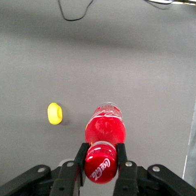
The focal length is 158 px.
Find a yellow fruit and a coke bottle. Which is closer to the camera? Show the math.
Yellow fruit: pixel (55, 113), depth ≈ 58.4 cm
Coke bottle: pixel (105, 126), depth ≈ 16.7 cm
Compare the depths: 16.7 < 58.4
Closer: coke bottle
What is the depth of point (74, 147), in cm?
64.9
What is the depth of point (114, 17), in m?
0.604
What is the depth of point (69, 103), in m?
0.630
